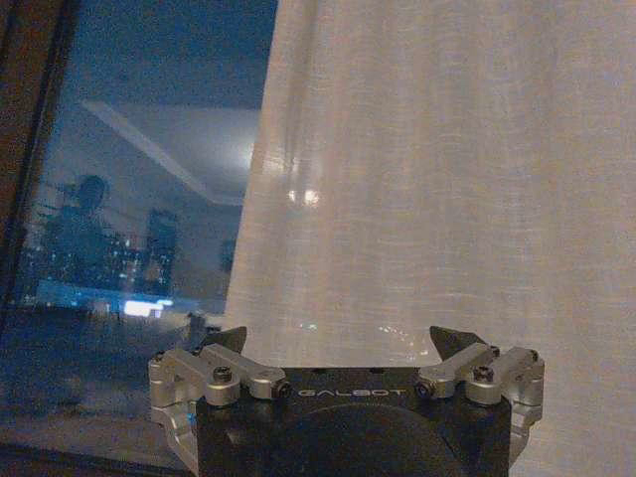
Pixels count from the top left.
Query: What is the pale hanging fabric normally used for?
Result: Covering a window for privacy and shade
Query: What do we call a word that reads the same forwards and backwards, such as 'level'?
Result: A word that reads the same in both directions is called a palindrome.
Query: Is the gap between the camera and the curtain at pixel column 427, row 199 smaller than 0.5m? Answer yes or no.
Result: yes
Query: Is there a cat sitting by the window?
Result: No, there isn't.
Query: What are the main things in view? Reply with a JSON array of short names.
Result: ["curtain", "window", "robot gripper"]
